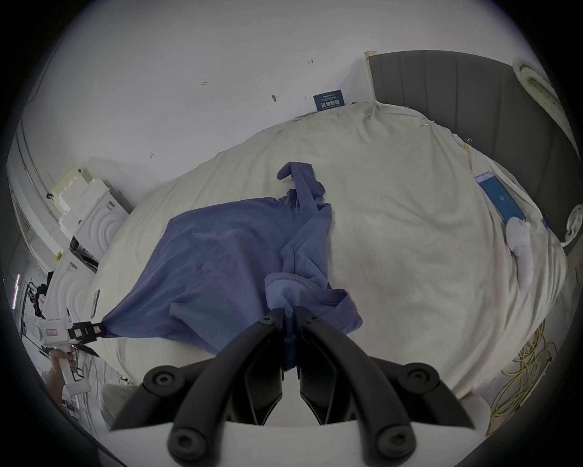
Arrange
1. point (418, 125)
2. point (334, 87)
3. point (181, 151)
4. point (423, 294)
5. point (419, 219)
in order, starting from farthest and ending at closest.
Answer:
point (181, 151) → point (334, 87) → point (418, 125) → point (419, 219) → point (423, 294)

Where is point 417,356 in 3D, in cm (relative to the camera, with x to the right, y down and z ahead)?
(14.9, 14.4, 13.3)

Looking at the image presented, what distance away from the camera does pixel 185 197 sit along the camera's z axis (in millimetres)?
625

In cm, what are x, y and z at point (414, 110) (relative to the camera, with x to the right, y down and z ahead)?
(44.6, -45.0, 41.5)

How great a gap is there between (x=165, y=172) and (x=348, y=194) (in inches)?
54.22

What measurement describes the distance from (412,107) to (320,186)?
1.819 ft

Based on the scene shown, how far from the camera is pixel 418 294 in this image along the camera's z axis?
17.7 cm

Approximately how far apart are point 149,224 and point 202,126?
0.707 metres

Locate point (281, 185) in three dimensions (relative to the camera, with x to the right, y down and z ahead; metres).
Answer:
(-0.025, -0.119, 0.417)

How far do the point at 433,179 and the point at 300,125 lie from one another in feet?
2.147

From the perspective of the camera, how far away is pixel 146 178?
1.056 metres

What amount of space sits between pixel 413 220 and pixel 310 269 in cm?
19.0

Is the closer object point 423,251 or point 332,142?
point 423,251

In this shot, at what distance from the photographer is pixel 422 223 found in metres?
0.230

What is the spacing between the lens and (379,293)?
201mm

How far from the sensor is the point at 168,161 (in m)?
1.002

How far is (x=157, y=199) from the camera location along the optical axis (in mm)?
855

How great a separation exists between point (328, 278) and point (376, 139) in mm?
430

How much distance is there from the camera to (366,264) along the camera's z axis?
231 millimetres

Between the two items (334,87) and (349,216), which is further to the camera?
(334,87)

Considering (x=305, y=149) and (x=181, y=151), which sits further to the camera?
(x=181, y=151)

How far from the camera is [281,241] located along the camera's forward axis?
0.287 metres

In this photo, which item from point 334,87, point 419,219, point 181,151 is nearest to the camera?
point 419,219
